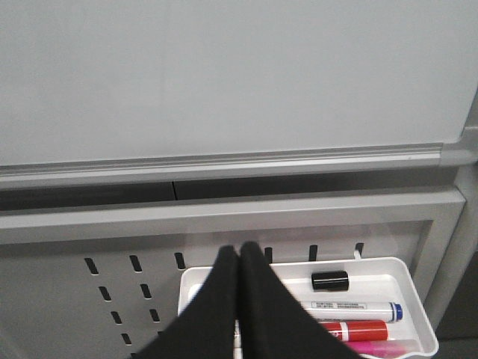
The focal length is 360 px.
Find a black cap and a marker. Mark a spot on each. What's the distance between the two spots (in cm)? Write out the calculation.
Black cap: at (324, 280), depth ≈ 32.7 cm
Marker: at (359, 330), depth ≈ 29.0 cm
Difference across the image ≈ 3.4 cm
Depth difference = 32.7 - 29.0 = 3.7 cm
Total distance = sqrt(difference across the image^2 + depth difference^2) = sqrt(3.4^2 + 3.7^2) = 5.0 cm
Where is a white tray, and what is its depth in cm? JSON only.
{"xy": [379, 280], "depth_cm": 32.6}
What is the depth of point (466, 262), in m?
0.330
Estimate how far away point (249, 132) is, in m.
0.263
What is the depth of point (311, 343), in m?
0.065
